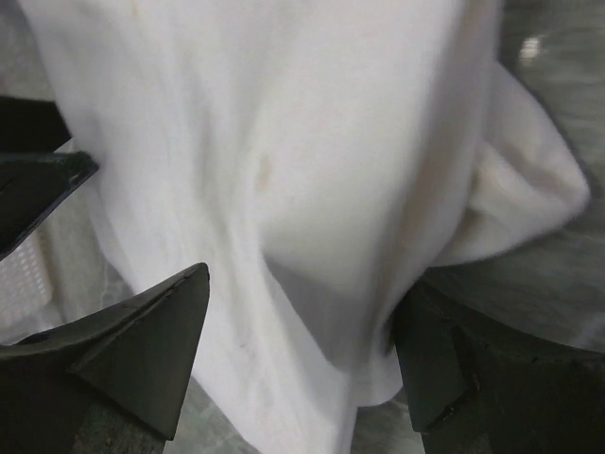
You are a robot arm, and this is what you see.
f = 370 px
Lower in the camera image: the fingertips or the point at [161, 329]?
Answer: the point at [161, 329]
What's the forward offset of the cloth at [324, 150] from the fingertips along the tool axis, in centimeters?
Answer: 1.9 cm
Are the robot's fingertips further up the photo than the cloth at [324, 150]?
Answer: no
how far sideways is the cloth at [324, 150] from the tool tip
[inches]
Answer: right by 0.4 in
